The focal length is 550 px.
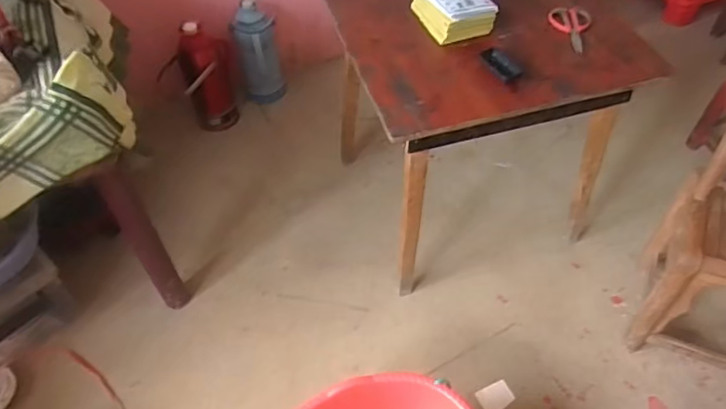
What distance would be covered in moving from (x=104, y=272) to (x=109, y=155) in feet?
1.884

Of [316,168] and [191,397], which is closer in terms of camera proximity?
[191,397]

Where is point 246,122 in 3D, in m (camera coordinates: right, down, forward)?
(-0.436, -0.308, 2.140)

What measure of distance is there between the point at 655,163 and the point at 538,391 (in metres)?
1.049

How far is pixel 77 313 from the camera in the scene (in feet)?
5.165

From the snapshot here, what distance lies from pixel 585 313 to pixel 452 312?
0.389 metres

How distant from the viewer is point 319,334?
1.532 m

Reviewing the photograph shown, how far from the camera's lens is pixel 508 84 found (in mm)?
1189

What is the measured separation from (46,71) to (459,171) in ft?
3.958

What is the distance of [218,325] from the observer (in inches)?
60.38

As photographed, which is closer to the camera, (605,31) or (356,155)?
(605,31)

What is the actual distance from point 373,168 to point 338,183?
140 millimetres

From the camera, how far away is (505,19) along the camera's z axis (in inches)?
53.45

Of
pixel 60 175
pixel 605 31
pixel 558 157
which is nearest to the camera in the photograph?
pixel 60 175

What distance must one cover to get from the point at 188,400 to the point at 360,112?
102.2 centimetres

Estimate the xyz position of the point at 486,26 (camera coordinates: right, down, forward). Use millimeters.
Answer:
(300, -424, 1320)

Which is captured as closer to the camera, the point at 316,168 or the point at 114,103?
the point at 114,103

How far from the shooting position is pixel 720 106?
1.702 metres

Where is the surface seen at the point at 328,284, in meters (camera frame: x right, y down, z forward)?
(-0.098, 0.237, 1.617)

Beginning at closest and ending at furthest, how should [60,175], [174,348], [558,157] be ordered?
[60,175]
[174,348]
[558,157]

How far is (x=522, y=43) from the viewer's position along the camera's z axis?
1283 millimetres

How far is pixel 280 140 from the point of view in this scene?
2059 mm

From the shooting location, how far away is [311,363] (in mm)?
1485
